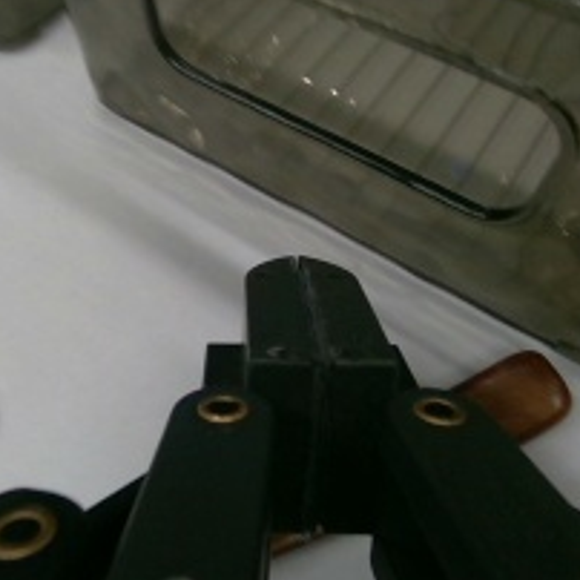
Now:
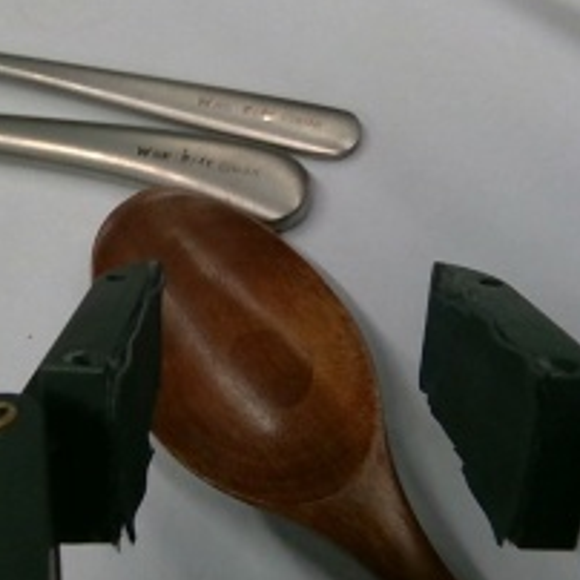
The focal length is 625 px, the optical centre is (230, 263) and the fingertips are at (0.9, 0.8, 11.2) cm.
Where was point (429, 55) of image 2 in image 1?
[65, 315]
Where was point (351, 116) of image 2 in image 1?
out of view
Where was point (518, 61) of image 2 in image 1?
[151, 314]
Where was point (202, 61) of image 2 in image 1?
out of view
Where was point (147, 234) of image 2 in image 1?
out of view
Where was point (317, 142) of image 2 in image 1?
out of view
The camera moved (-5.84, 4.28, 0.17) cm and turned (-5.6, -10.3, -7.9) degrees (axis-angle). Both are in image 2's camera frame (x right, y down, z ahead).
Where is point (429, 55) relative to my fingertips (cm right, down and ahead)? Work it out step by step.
In image 1: (65, 315)
Lens distortion: small
With the camera's turn undone = (65, 315) rotated by (5.6, 10.3, 7.9) degrees = (180, 238)
Shift in x = 180 - 429 = -249 px
Pixels from centre = 180 - 230 = -50 px
Depth = (focal length * move right - pixels from centre * move ahead) / shift = (625 * (-5.84) - (-50) * 0.17) / (-249) = (-3650 - (-8.5)) / (-249) = -3641.5 / (-249) = 14.6 cm
Right of the camera = (x - centre x) * depth / focal length = (429 - 230) * 14.6 / 625 = 4.6 cm
Down from the camera = (y - centre y) * depth / focal length = (55 - 263) * 14.6 / 625 = -4.9 cm
From the fingertips = (right, down, depth) - fingertips = (4.6, -4.9, 14.6) - (0.9, 0.8, 11.2) = (3.7, -5.7, 3.4) cm
Between the fingers? no
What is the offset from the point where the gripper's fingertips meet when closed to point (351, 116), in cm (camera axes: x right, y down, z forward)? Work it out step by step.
In image 1: out of view, so can't triangulate
Estimated depth ≈ 13.9 cm
Right of the camera = (x - centre x) * depth / focal length = (351 - 230) * 13.9 / 625 = 2.7 cm
Down from the camera = (y - centre y) * depth / focal length = (116 - 263) * 13.9 / 625 = -3.3 cm
From the fingertips = (right, down, depth) - fingertips = (2.7, -3.3, 13.9) - (0.9, 0.8, 11.2) = (1.8, -4.1, 2.7) cm
Between the fingers? no
